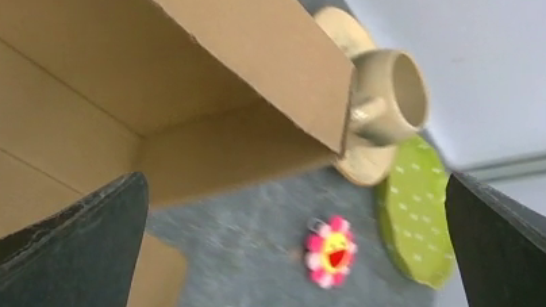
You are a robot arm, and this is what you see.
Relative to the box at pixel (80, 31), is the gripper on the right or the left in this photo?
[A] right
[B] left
A
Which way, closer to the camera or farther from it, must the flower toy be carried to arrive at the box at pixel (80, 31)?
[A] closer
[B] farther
A
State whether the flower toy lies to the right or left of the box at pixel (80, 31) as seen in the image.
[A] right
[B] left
A
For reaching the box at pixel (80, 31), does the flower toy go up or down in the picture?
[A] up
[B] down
A
